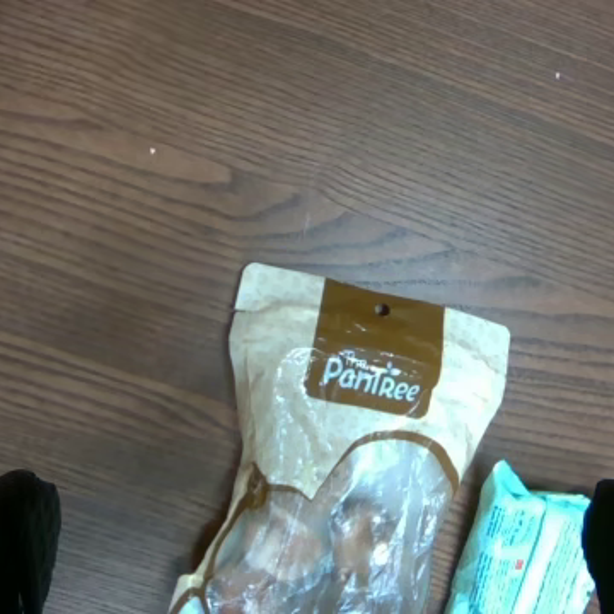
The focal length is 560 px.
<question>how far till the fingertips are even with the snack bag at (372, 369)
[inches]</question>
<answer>Around 6.7 inches to go.</answer>
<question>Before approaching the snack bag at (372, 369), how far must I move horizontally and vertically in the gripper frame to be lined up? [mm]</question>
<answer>Move the gripper 30 millimeters to the right and 81 millimeters down.</answer>
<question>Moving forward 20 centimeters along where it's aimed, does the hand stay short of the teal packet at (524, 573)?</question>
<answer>No</answer>
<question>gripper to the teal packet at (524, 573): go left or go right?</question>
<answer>It's right for the teal packet at (524, 573).</answer>
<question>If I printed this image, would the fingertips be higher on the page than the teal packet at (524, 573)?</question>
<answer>Yes.</answer>
